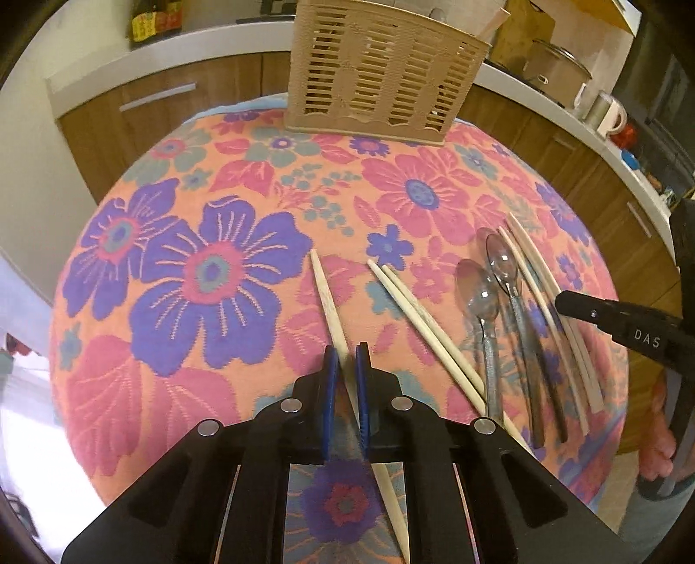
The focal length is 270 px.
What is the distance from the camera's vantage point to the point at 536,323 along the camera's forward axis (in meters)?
0.168

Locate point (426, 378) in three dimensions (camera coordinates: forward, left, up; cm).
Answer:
(13.6, -4.3, -5.0)

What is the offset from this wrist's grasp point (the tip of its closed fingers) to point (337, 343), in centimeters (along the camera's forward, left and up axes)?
(0.5, 0.5, 0.6)

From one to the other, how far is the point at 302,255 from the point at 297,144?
0.130 meters

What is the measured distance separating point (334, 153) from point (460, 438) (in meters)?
0.233

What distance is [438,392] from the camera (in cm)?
13.3

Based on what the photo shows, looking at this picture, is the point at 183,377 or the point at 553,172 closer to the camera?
the point at 183,377

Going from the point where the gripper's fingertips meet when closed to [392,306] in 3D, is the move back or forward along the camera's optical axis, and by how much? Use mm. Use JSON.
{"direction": "forward", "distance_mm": 24}

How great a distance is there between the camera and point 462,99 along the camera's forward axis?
21.7cm

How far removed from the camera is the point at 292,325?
0.454 feet

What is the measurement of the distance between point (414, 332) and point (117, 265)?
200 millimetres

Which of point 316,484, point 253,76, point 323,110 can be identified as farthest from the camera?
point 253,76

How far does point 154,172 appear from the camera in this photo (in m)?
0.178

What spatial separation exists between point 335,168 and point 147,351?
193mm

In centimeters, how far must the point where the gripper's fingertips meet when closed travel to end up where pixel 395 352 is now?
2.8

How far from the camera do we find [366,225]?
0.182m

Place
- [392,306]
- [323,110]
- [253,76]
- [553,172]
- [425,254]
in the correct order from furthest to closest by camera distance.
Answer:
1. [553,172]
2. [253,76]
3. [323,110]
4. [425,254]
5. [392,306]

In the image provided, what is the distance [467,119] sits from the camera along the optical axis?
0.451 m

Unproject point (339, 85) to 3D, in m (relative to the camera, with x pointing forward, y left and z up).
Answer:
(0.195, 0.007, 0.188)

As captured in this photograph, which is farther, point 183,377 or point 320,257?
point 320,257

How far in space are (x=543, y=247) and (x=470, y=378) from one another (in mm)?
180

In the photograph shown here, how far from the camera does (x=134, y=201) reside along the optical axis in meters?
0.159

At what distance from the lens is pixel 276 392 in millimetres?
120

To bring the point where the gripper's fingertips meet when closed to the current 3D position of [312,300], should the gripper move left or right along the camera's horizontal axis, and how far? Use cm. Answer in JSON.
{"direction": "left", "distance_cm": 1.9}

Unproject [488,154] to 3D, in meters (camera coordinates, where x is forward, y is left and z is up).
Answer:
(0.297, -0.195, 0.183)

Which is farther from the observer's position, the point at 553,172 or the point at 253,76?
the point at 553,172

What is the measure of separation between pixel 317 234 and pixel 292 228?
18 millimetres
